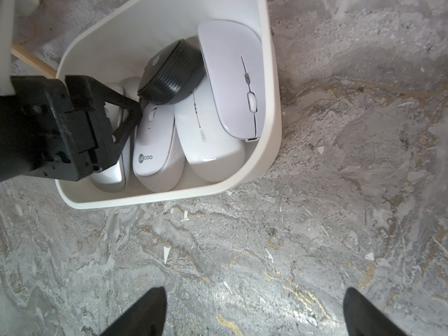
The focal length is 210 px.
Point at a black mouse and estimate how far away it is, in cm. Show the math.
Location: (173, 75)
Endpoints: (151, 102), (193, 46)
Size in pixels = √((193 - 151)² + (102 - 46)²) = 70 px
Real size ≈ 6.1 cm
Distance = focal length × real size / size in pixels = 210 × 6.1 / 70 = 18.3 cm
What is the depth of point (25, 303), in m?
0.357
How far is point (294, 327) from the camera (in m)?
0.179
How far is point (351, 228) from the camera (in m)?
0.165
